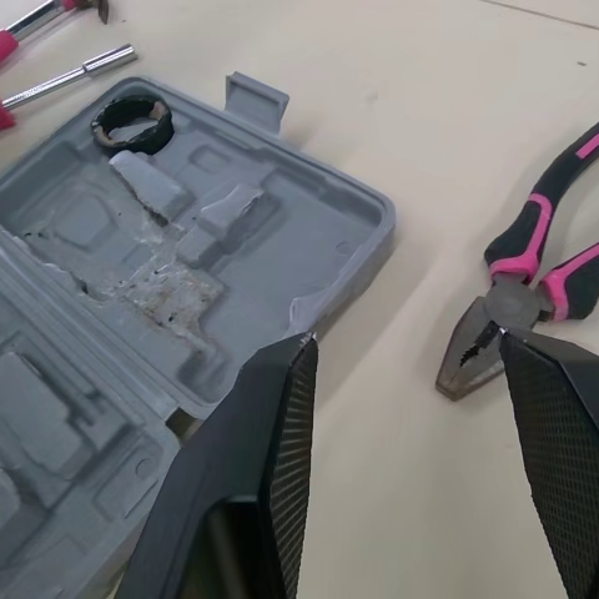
Which is at a greater distance from the camera, the pliers near (517,302) or the black tape roll?
Answer: the black tape roll
Estimate the black tape roll's real width, not how big it looks in the image.
Answer: 0.05m
